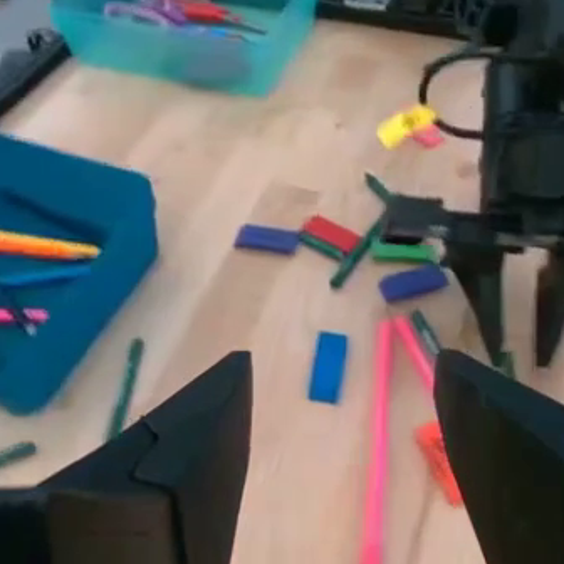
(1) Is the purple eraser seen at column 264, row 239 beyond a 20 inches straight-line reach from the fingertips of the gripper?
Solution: no
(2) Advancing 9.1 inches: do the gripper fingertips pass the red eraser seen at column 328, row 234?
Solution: no
